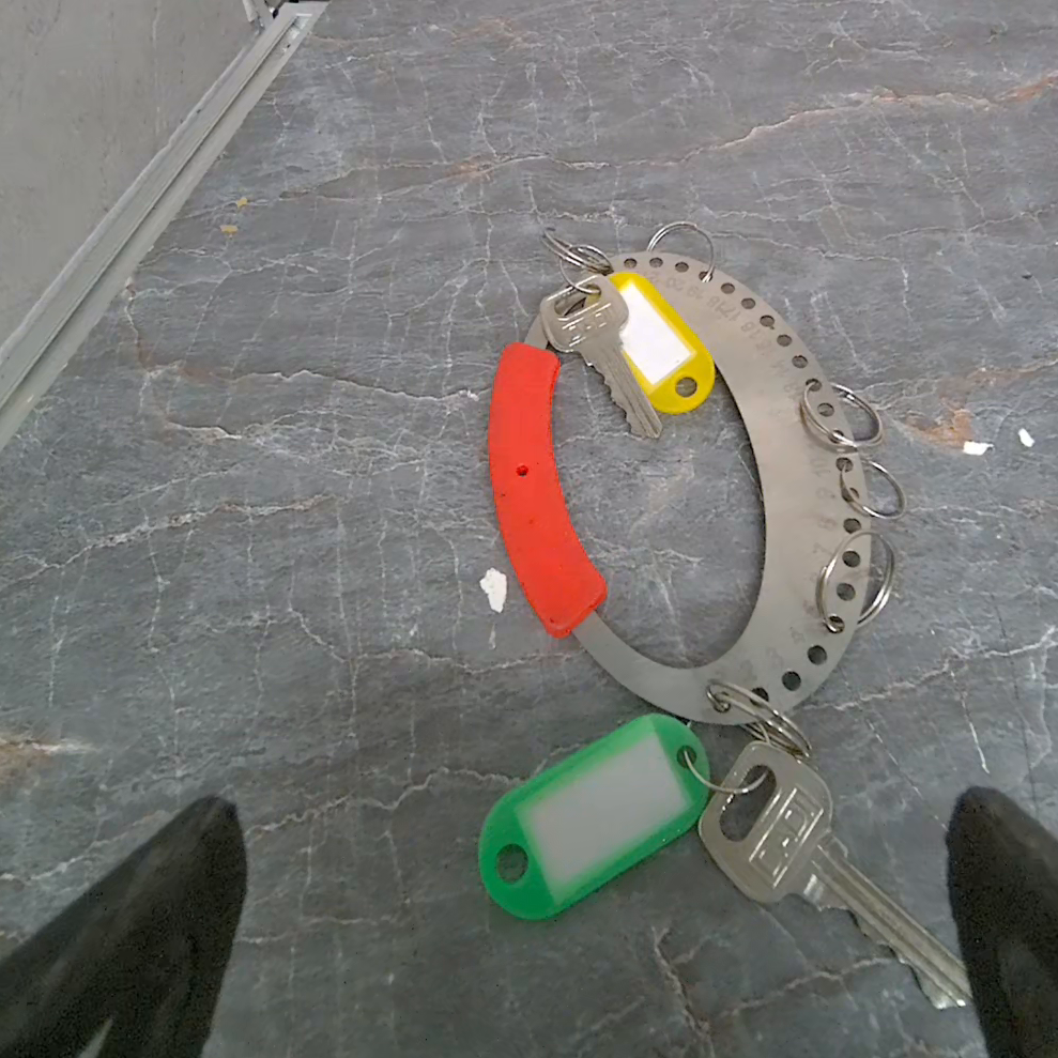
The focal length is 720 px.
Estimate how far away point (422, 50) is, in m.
0.32
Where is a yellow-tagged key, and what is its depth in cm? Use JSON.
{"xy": [664, 352], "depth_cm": 20.5}
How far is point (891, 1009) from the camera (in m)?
0.13
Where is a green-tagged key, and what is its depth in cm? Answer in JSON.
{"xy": [614, 802], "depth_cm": 14.3}
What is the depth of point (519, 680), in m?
0.16
